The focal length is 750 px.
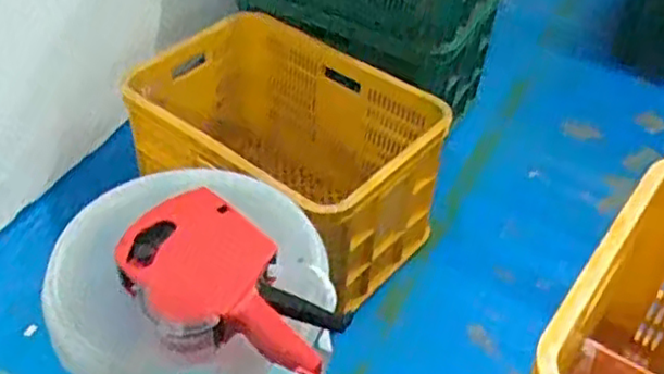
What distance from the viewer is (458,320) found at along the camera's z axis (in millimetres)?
1398

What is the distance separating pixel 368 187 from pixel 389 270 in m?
0.277

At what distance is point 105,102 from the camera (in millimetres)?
1412

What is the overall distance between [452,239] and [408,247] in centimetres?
19.5

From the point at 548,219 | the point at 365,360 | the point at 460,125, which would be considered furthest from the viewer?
the point at 460,125

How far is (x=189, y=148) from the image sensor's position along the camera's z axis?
1.235 meters

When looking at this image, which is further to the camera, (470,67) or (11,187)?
(470,67)

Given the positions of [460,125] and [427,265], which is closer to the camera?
[427,265]

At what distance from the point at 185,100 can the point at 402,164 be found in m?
0.500

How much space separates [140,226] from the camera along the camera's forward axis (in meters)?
0.681

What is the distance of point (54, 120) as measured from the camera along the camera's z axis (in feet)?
4.553

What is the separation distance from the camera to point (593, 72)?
5.659ft

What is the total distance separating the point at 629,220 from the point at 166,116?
0.763 meters

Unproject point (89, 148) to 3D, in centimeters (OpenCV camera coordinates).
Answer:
(-45.7, -7.3, 142.0)

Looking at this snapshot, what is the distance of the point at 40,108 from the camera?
4.516 feet

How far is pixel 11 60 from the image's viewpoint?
1.341 meters

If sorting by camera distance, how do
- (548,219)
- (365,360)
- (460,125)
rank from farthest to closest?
(460,125), (548,219), (365,360)

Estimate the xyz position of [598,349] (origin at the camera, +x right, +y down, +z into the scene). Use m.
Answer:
(0.273, 0.167, 0.775)

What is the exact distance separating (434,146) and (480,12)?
426 millimetres

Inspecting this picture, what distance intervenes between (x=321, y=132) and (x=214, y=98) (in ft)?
0.736

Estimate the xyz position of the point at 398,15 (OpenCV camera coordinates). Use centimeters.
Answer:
(13.2, -34.0, 149.9)

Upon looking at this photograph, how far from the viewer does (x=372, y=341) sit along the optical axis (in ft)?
4.279

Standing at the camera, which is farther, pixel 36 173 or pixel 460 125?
pixel 460 125
